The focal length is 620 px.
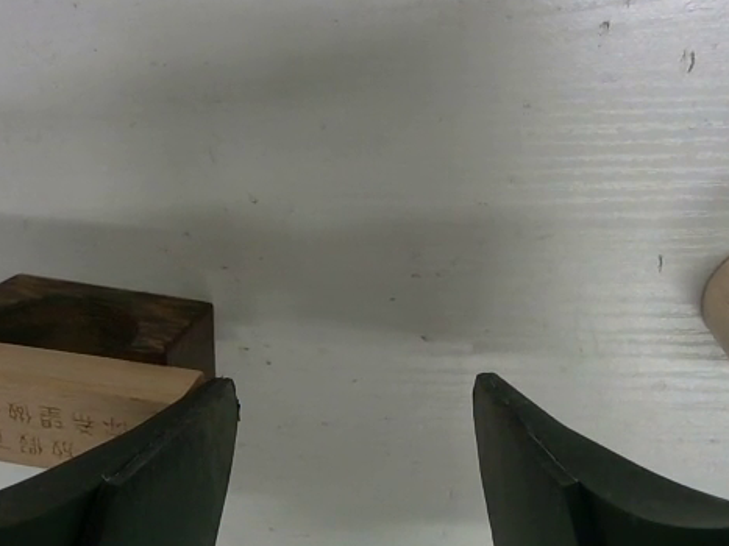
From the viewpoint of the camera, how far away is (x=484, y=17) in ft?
0.43

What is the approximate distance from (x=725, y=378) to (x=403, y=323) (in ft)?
0.27

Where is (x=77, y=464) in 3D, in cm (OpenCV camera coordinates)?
(-4.3, 2.9, 9.1)

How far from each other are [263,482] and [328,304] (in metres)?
0.07

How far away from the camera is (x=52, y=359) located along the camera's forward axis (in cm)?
14.0

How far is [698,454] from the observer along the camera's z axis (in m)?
0.16

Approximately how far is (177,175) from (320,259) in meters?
0.04

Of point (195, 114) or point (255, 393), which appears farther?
point (255, 393)

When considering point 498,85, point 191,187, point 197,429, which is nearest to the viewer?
point 197,429

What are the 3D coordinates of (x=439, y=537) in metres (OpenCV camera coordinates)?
(0.023, 0.081, 0.183)

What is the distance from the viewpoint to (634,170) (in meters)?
0.14

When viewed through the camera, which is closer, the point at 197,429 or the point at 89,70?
the point at 197,429

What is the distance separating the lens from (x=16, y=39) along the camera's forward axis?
15.0 centimetres

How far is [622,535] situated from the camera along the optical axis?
5.7 cm

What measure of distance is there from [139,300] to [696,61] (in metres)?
0.14

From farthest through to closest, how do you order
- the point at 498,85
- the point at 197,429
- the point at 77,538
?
the point at 498,85 → the point at 197,429 → the point at 77,538

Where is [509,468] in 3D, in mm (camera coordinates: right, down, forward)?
(26, 34, 106)

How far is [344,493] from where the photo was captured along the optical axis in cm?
18.3

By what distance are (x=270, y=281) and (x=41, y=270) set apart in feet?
0.22

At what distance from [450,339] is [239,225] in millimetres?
61

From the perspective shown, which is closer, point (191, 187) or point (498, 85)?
point (498, 85)

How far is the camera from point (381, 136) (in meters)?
0.14

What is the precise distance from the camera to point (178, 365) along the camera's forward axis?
0.15 meters
